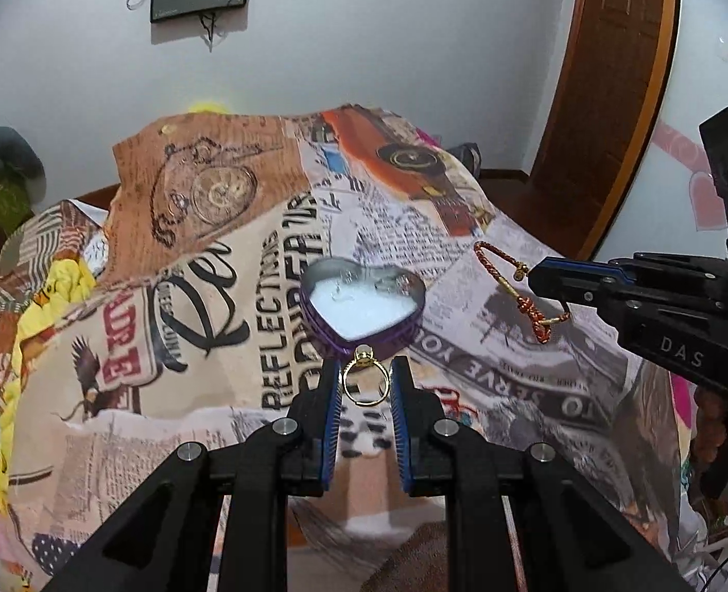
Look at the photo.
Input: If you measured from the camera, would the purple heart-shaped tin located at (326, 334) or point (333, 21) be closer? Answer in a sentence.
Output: Weighing the purple heart-shaped tin located at (326, 334) against point (333, 21) for camera distance, the nearer is the purple heart-shaped tin located at (326, 334).
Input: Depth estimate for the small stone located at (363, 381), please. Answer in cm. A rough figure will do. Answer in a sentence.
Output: The small stone located at (363, 381) sits 21 cm from the camera.
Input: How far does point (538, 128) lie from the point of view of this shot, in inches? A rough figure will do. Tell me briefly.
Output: Along the camera's viewing axis, point (538, 128) is 68 in out.
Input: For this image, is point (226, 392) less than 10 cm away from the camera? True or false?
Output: false
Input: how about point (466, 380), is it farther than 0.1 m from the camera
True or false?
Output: true
